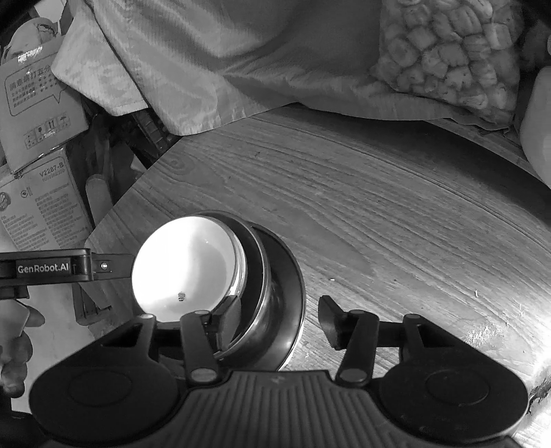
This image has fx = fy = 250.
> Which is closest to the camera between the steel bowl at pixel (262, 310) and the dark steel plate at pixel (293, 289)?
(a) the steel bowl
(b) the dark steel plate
a
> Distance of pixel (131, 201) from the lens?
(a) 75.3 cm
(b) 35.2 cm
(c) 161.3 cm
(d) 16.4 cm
b
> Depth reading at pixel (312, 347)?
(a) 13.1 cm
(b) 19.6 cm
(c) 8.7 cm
b
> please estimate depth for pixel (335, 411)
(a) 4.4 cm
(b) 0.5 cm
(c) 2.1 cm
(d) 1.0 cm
a
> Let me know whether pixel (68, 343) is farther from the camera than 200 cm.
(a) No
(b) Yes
a
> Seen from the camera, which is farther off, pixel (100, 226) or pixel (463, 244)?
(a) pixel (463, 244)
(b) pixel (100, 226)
b
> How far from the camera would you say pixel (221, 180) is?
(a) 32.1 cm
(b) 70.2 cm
a
